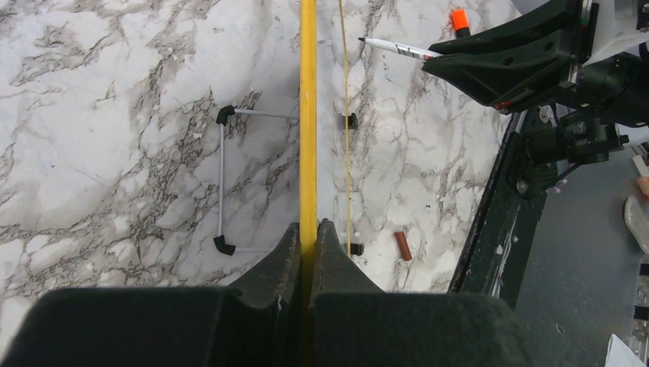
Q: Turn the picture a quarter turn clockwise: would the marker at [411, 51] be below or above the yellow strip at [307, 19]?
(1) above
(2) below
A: 2
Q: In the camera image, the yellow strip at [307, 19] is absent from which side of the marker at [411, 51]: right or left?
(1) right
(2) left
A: 1
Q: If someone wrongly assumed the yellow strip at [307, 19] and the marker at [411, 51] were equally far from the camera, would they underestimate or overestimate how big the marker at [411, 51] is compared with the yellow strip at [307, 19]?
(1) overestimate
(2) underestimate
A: 2
